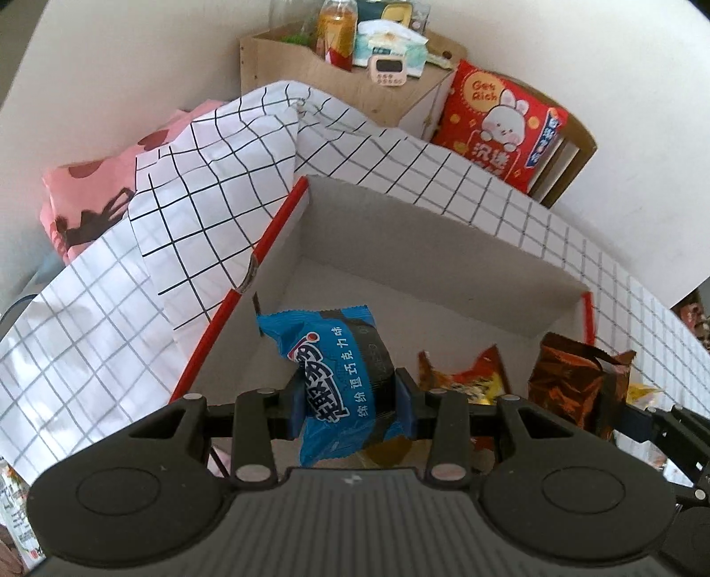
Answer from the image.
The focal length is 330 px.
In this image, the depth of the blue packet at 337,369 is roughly 126 mm.
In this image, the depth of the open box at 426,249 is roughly 282 mm.
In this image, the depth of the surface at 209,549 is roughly 38 mm.
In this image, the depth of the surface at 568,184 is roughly 831 mm.
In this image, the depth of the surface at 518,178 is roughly 856 mm.
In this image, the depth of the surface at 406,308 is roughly 327 mm.
